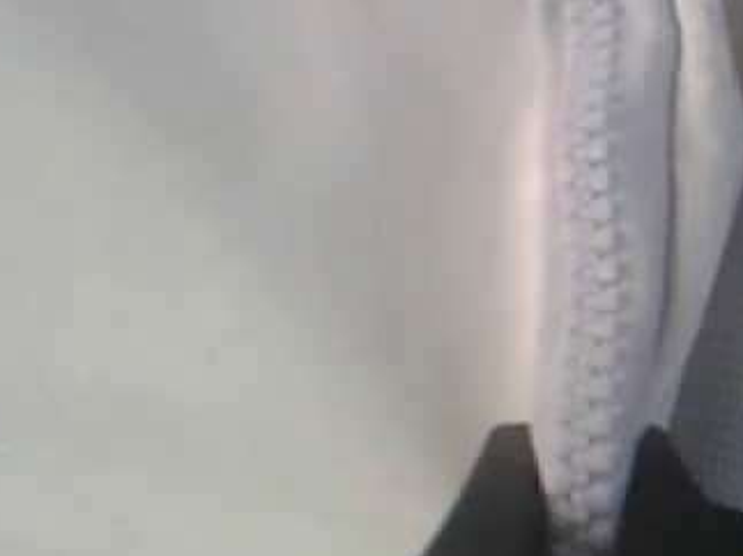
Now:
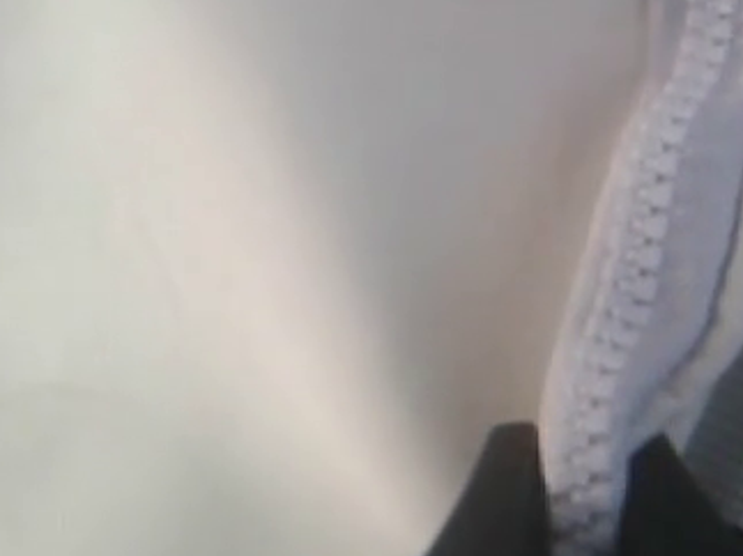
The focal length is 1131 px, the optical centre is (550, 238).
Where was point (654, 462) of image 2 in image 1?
on the gripper
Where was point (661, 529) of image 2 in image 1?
on the gripper
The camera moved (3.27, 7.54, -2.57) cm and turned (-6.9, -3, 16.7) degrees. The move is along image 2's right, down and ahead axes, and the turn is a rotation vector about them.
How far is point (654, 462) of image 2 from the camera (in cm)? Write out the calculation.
In image 1: it moves with the camera, so can't triangulate
Depth: about 10.5 cm
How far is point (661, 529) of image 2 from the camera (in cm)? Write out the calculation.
In image 1: it moves with the camera, so can't triangulate
Depth: about 9.3 cm
